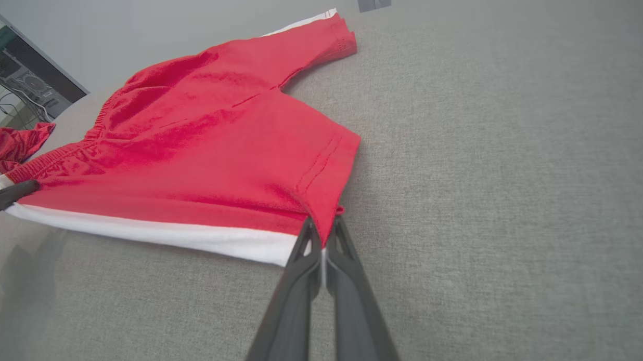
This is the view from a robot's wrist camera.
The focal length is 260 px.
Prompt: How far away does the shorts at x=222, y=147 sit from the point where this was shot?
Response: 8.3 inches

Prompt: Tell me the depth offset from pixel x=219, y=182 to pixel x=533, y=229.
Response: -2.3 inches

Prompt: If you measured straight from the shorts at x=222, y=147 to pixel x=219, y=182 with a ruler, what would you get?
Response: 1.5 inches

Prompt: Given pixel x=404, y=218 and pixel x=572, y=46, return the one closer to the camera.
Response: pixel x=404, y=218

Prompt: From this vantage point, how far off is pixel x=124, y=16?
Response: 25.5 inches

